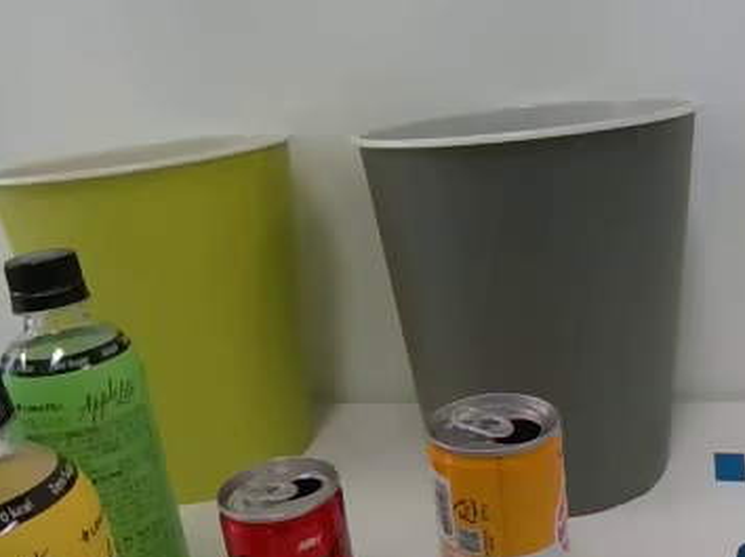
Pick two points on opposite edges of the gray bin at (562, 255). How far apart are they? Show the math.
Real size ≈ 16.5 cm
Edges: (400, 318), (679, 302)
Apparent size = √((679 - 400)² + (318 - 302)²) = 279 px
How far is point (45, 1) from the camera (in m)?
0.63
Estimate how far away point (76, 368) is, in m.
0.35
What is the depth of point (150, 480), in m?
0.38
